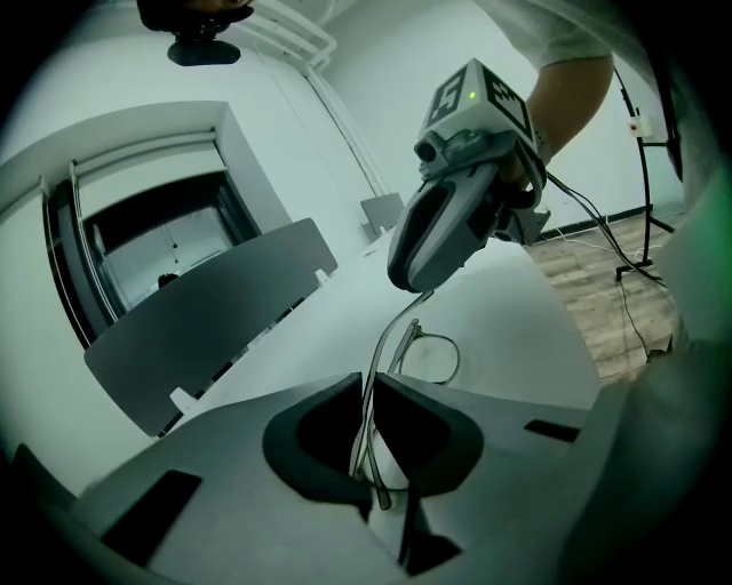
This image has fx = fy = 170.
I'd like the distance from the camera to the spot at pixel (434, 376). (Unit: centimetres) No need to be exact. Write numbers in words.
fourteen centimetres
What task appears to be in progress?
A pair of glasses is being handled with two grippers above a table.
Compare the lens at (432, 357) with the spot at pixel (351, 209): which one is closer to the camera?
the lens at (432, 357)
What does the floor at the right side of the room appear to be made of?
Wood or wood-look planks
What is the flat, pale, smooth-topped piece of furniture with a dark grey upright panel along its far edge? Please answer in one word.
Table
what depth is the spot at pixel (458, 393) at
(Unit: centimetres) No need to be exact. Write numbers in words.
seven centimetres
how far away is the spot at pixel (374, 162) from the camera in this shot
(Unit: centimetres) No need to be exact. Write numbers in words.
one hundred forty-seven centimetres
